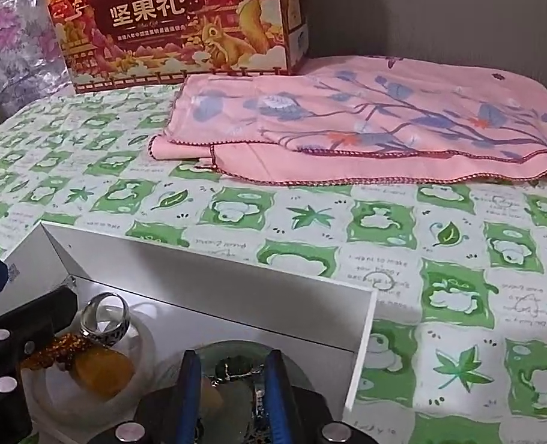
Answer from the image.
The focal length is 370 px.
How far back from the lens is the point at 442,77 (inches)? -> 18.7 inches
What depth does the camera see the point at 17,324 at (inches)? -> 4.4 inches
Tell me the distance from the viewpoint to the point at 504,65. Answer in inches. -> 20.9 inches
